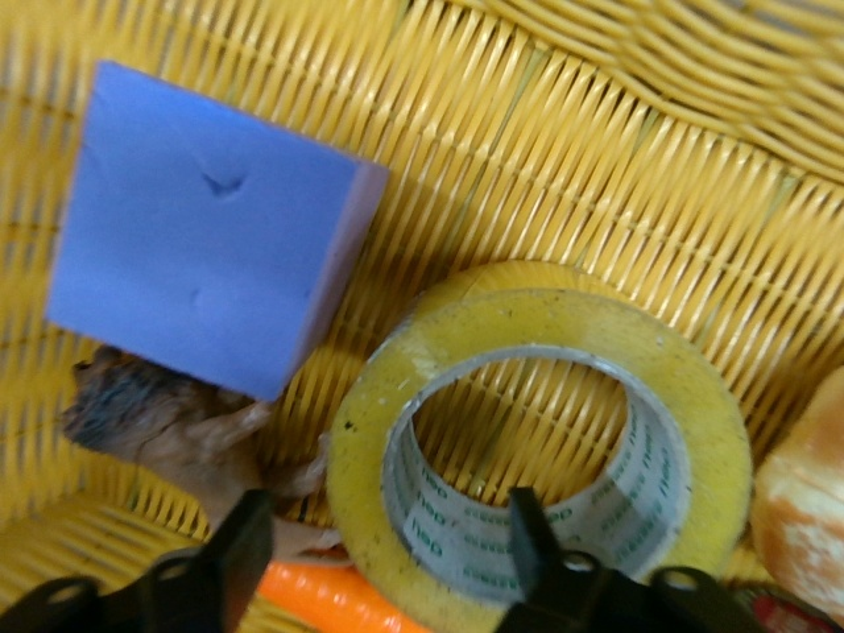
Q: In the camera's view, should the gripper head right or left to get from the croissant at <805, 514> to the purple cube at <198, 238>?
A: left
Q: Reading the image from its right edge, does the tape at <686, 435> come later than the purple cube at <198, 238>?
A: no
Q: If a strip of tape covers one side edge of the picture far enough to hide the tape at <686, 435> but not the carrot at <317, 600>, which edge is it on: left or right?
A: right
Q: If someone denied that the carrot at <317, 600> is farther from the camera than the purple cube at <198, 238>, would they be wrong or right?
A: wrong
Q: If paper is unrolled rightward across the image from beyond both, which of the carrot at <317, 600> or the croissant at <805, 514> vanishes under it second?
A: the croissant
